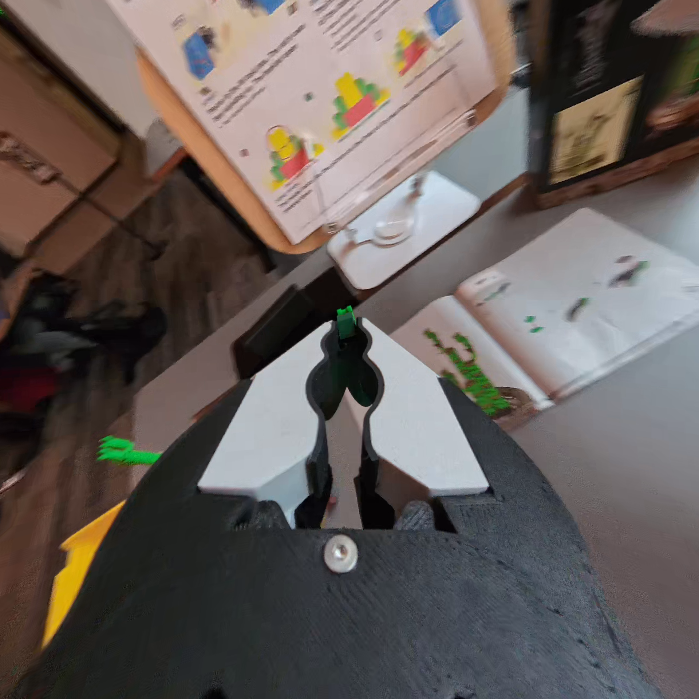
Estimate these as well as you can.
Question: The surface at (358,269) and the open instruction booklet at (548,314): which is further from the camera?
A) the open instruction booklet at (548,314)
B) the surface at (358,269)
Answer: B)

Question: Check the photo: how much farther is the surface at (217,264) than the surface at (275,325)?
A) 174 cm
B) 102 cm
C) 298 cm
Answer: A)

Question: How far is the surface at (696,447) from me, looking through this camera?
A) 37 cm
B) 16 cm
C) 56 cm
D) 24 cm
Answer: D)

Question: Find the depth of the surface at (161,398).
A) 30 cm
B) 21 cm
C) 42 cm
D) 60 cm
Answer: D)

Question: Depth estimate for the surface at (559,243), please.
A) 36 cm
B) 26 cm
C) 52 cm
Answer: A)

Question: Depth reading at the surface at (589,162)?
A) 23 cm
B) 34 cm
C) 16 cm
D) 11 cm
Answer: B)

